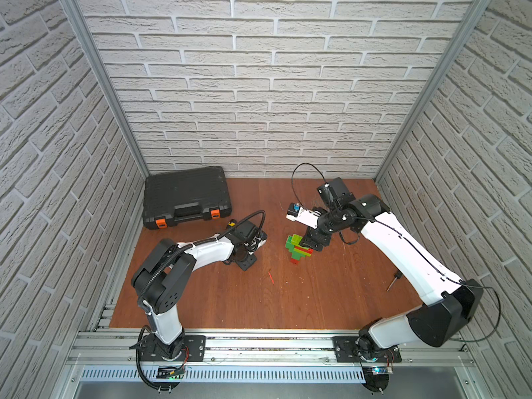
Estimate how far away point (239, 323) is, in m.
0.81
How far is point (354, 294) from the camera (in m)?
0.87
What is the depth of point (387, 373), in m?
0.71
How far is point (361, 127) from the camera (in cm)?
106.2
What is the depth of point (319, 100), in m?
0.96
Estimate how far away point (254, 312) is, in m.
0.83
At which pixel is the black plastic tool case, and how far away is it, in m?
(173, 199), 1.046 m
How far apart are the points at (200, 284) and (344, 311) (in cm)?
52.2
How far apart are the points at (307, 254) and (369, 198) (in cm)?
37.2
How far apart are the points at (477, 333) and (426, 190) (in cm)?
48.8
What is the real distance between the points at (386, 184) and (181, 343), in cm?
113.7
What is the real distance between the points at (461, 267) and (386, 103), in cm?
65.1
